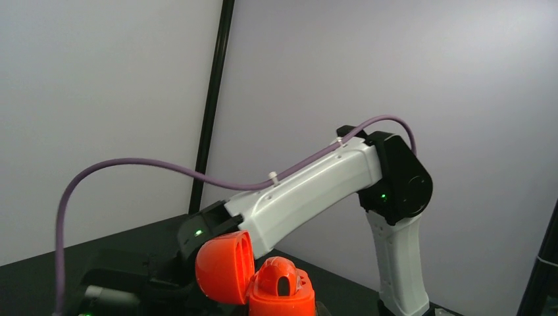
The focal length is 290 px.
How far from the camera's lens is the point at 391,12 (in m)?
0.775

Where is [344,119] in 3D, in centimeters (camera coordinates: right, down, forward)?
(18.7, -12.1, 84.8)

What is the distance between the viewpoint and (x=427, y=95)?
746 millimetres

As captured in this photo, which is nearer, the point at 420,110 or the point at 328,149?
the point at 328,149

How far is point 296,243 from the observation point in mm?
940

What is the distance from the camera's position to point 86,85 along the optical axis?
666 millimetres

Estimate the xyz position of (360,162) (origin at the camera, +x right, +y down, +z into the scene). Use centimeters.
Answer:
(8.8, 0.3, 31.9)

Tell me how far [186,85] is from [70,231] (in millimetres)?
532

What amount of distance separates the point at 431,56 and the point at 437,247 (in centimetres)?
49.9

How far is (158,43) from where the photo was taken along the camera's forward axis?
0.807 meters

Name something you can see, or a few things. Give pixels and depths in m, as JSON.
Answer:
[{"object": "case", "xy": [283, 295], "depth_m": 0.077}]

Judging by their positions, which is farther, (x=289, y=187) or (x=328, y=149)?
(x=328, y=149)

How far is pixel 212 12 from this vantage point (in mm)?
958

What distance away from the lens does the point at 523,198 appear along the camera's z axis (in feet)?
2.183

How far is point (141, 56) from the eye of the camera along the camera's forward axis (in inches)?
30.37

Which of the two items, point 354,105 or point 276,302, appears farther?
point 354,105

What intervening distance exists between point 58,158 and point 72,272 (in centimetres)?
25.9

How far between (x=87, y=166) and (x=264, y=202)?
2.114 ft
